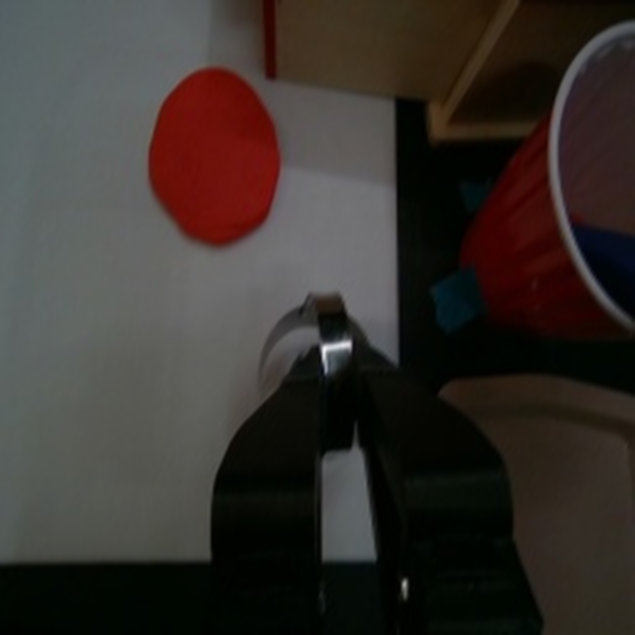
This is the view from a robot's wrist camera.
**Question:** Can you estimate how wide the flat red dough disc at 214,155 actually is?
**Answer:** about 8 centimeters

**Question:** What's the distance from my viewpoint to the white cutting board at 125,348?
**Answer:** about 22 centimeters

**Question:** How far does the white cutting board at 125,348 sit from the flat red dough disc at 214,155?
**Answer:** about 10 centimeters

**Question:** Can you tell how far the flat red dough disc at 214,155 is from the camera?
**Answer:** about 23 centimeters

